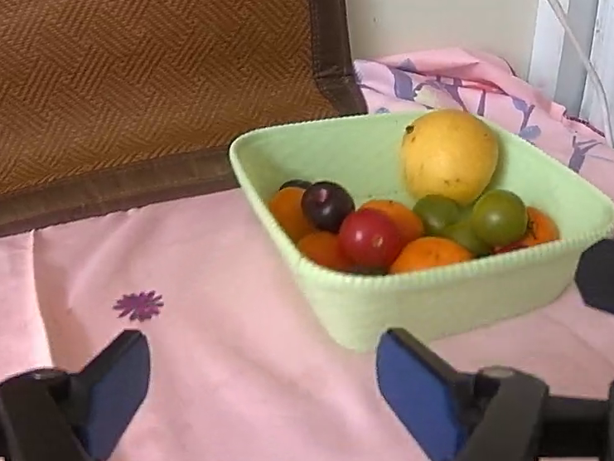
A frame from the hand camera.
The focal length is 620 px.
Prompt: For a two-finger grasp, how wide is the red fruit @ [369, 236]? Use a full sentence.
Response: For the red fruit @ [369, 236], the width is 3.0 cm.

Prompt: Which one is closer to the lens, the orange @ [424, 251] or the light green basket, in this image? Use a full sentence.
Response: Of the orange @ [424, 251] and the light green basket, the one in front from the camera's view is the orange.

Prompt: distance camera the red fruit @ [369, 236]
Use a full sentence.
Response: The depth of the red fruit @ [369, 236] is 28.1 cm.

